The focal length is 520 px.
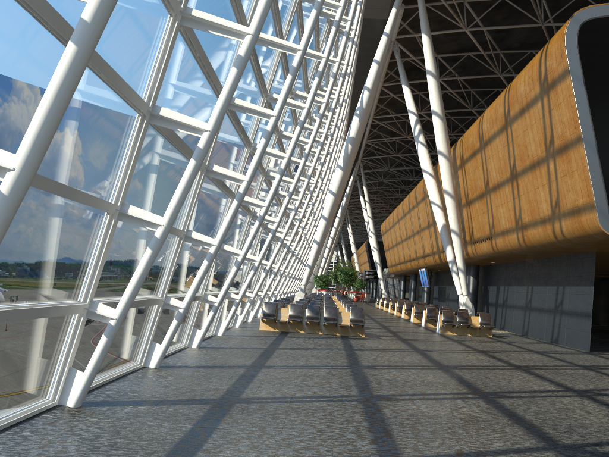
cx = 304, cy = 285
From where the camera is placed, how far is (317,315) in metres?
16.2

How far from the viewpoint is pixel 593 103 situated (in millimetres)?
18023

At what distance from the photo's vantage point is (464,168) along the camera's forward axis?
21538 millimetres

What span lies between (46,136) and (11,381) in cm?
281

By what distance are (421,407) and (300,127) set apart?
665 cm

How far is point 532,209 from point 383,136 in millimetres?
39942

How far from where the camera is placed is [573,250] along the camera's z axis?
16.0 meters

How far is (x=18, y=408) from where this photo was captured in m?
5.09

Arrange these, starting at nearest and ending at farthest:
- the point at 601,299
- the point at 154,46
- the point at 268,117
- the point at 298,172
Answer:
the point at 154,46, the point at 268,117, the point at 298,172, the point at 601,299

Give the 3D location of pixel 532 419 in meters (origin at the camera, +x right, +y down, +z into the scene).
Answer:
(2.81, 1.65, 6.46)

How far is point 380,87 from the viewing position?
111 ft

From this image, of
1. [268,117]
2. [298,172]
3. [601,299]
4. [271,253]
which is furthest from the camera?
[601,299]

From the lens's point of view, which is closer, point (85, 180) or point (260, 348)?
point (85, 180)

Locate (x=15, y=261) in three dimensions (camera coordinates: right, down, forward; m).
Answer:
(-2.36, -0.20, 4.28)

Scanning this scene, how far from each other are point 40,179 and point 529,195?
48.3ft

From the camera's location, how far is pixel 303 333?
15933mm

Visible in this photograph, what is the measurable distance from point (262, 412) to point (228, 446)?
1.31m

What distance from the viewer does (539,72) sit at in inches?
541

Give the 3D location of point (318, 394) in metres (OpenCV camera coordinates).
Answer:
(0.19, 1.49, 7.13)

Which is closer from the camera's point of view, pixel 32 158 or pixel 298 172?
pixel 32 158

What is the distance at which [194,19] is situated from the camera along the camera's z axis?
568 cm

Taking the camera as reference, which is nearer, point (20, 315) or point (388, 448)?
point (20, 315)

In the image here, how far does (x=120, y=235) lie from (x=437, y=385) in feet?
17.5
